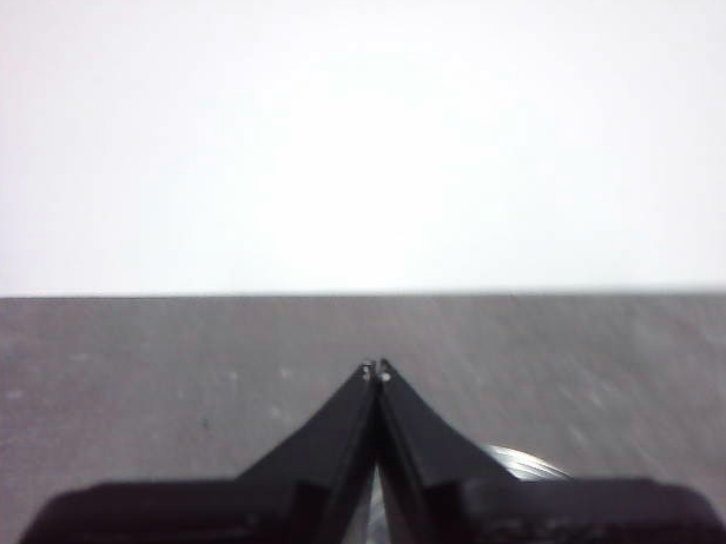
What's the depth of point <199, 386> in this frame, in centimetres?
The camera is 63.7 centimetres from point <199, 386>.
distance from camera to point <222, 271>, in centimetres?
Around 81.7 centimetres.
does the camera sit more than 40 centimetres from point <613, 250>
Yes.
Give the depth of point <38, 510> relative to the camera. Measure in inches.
I'd say 18.8 inches.
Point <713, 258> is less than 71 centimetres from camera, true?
No.
